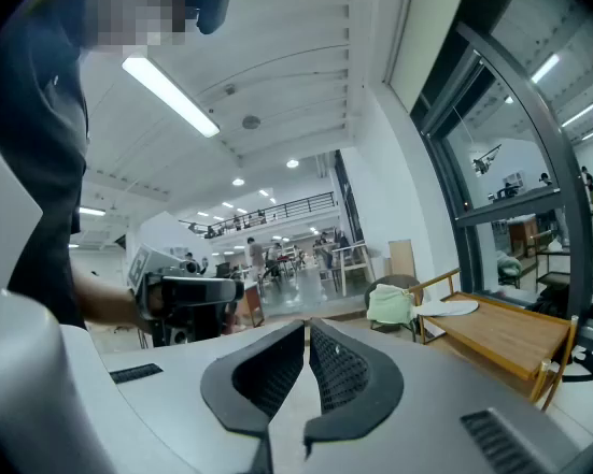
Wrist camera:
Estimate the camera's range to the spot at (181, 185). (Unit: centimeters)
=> 297.9 centimeters.
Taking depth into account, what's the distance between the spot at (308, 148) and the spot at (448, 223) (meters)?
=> 2.250 meters.
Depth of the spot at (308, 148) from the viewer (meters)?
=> 2.501 meters.
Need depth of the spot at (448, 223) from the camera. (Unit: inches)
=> 39.4 inches.
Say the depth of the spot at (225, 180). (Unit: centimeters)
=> 281.4 centimeters.
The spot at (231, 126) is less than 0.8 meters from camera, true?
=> No.
